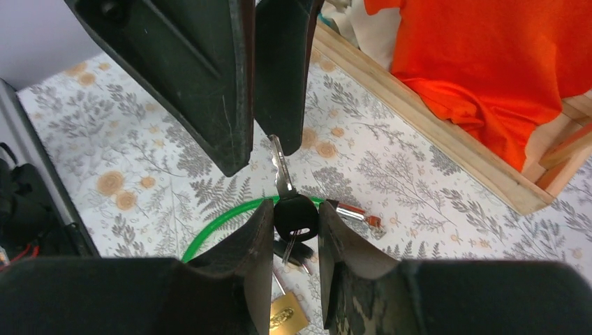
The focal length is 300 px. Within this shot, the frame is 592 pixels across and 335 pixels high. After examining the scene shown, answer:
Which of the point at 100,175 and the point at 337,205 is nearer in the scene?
the point at 337,205

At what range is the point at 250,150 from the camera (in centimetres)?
11.6

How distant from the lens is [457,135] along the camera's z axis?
438 mm

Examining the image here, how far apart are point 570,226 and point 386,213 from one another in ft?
0.887

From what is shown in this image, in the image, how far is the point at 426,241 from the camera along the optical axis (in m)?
0.421

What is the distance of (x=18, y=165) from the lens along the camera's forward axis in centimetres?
44.8

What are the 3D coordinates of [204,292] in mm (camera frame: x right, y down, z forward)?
(-14, 19, 46)

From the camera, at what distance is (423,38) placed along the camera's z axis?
0.422m

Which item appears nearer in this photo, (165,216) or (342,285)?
(342,285)

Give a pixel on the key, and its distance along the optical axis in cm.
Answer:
(296, 218), 14.8 cm

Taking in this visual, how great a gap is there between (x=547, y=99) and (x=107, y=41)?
560 mm

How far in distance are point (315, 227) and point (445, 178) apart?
0.383 meters

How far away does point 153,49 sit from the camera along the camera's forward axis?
4.45 inches

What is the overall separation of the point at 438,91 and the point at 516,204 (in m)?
0.201

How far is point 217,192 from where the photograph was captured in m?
0.446

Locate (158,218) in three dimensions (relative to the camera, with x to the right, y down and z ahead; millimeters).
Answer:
(-200, 68, 427)

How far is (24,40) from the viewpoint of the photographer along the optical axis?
1.682ft

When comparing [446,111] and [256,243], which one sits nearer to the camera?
[256,243]
